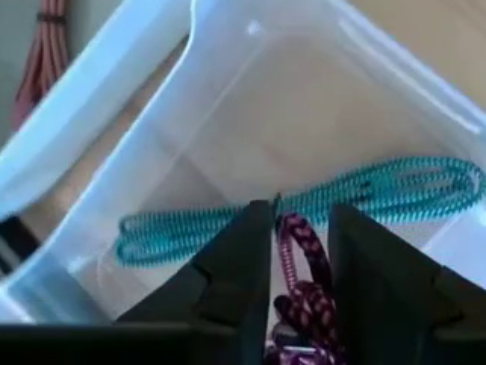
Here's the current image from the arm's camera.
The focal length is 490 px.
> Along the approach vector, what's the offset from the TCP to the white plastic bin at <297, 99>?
about 0.122 metres
